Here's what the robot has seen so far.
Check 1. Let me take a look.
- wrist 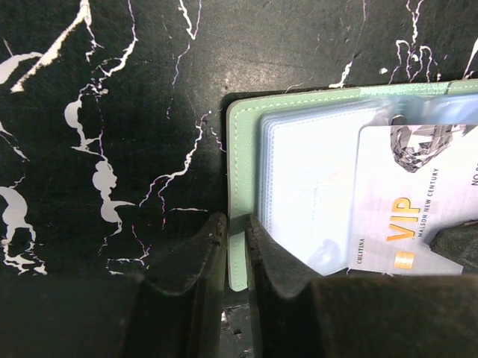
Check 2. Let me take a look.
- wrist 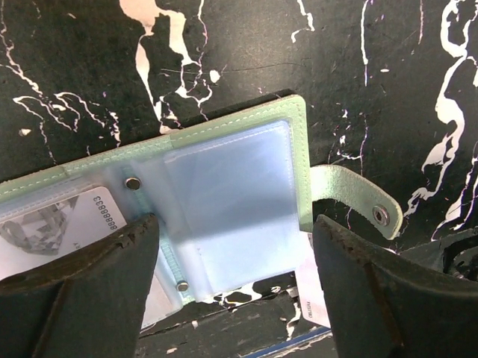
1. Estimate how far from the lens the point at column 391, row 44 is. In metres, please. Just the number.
0.141
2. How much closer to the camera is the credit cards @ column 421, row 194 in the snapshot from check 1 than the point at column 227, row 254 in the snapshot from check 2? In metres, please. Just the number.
0.027
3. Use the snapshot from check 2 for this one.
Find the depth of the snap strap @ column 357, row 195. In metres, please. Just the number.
0.166
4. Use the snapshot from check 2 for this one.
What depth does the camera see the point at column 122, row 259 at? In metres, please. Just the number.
0.104
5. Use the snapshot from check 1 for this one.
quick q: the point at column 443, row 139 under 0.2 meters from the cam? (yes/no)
yes
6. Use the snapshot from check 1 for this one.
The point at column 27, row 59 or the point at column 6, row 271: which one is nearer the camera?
point at column 27, row 59
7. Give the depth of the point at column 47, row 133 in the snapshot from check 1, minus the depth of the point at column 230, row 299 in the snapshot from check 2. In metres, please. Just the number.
-0.091
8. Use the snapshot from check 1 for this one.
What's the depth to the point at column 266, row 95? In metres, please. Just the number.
0.125
